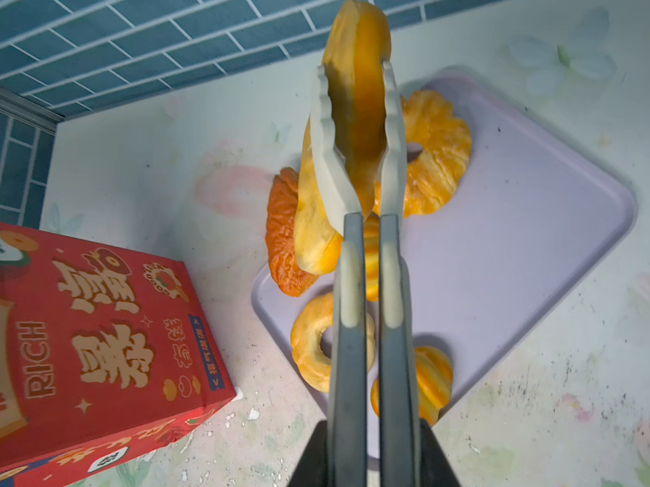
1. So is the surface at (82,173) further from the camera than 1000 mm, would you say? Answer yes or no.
No.
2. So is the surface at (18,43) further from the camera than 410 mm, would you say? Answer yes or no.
Yes.
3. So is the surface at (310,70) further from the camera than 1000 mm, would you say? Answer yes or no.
No.
